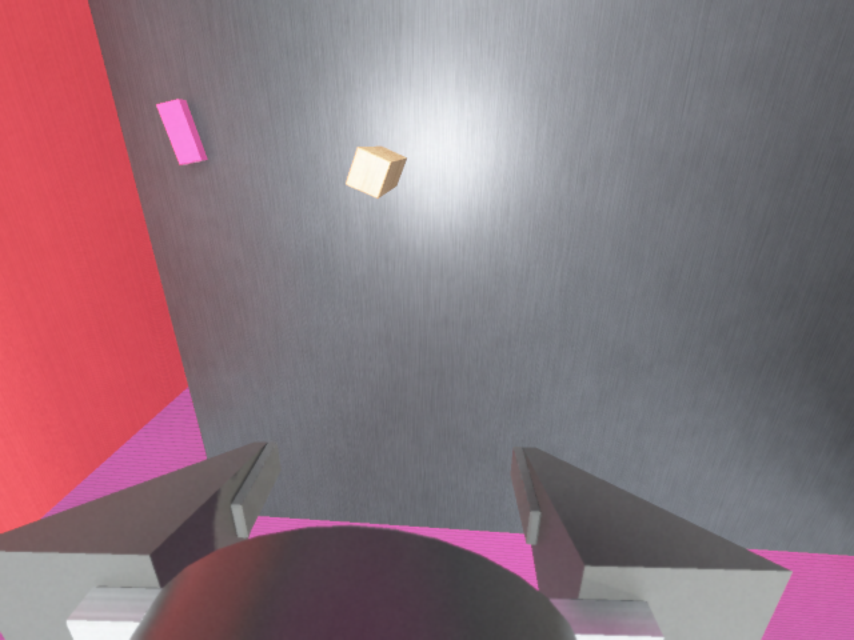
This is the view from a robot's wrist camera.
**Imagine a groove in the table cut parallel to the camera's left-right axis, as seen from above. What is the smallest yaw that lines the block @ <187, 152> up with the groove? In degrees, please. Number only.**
79

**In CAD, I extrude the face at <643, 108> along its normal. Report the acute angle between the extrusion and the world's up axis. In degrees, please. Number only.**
0

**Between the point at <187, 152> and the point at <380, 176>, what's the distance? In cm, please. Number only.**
21.3

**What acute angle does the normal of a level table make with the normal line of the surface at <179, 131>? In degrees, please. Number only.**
0

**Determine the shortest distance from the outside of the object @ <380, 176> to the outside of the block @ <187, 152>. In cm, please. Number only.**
15.7

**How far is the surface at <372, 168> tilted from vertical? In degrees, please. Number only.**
90

